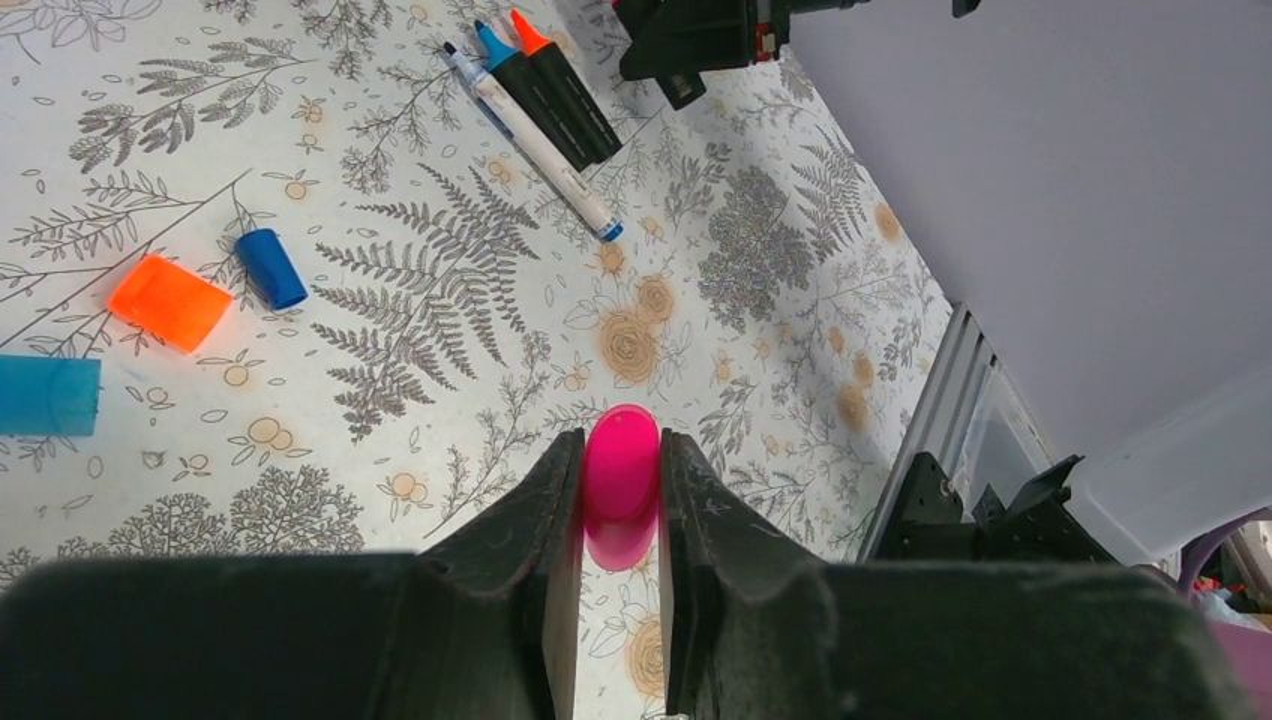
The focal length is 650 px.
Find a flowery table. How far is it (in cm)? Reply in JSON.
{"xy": [720, 272], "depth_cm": 45.1}
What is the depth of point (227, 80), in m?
0.279
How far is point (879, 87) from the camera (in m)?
0.595
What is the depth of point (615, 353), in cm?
37.5
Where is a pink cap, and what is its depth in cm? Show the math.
Pixel: (620, 495)
Edges: (621, 405), (621, 570)
Apparent size = 570 - 405 = 165 px
Physical size: about 3.3 cm
Distance = focal length * physical size / apparent size = 650 * 3.3 / 165 = 13.0 cm
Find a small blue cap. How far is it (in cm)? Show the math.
Pixel: (270, 266)
Edges: (249, 231), (292, 307)
Apparent size = sqrt((292 - 249)^2 + (307 - 231)^2) = 87 px
Physical size: about 3.5 cm
Distance = focal length * physical size / apparent size = 650 * 3.5 / 87 = 26.1 cm
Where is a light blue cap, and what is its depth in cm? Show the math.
Pixel: (45, 393)
Edges: (47, 436), (51, 357)
Apparent size = sqrt((51 - 47)^2 + (436 - 357)^2) = 79 px
Physical size: about 2.6 cm
Distance = focal length * physical size / apparent size = 650 * 2.6 / 79 = 21.4 cm
